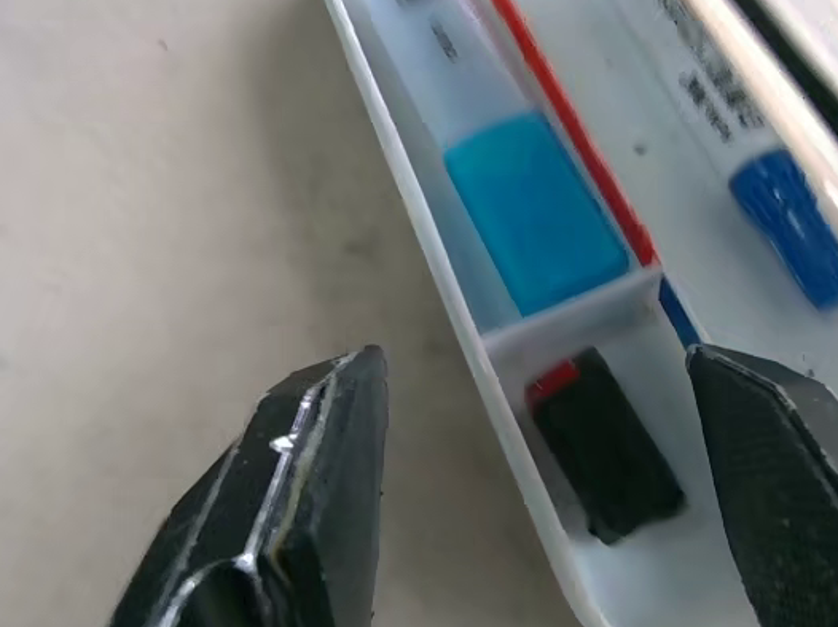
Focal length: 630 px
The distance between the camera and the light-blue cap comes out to 12.7 centimetres.
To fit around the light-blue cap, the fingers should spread 2.4 centimetres.
